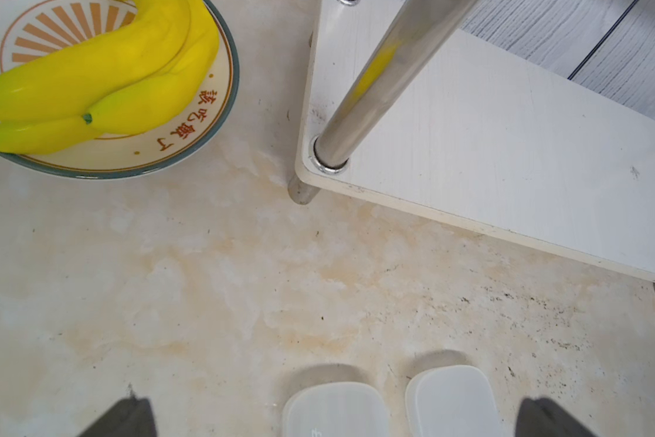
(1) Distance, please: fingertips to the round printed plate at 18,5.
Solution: roughly 34.1 centimetres
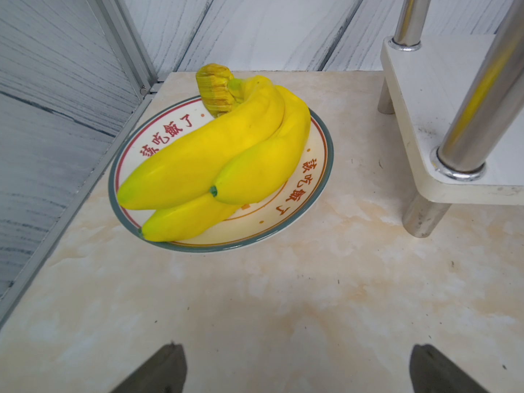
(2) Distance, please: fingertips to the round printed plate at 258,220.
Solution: roughly 10.9 centimetres
